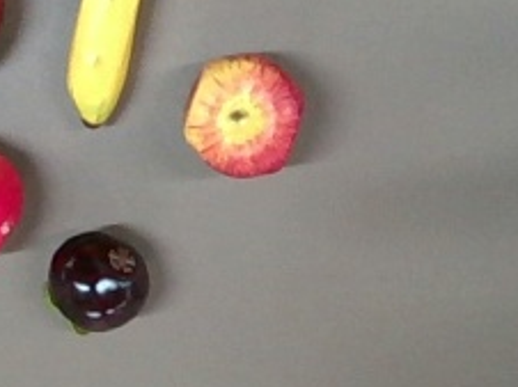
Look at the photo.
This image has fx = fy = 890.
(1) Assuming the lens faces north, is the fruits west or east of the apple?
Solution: west
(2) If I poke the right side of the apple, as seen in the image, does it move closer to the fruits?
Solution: yes
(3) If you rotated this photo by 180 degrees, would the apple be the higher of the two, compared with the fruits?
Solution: no
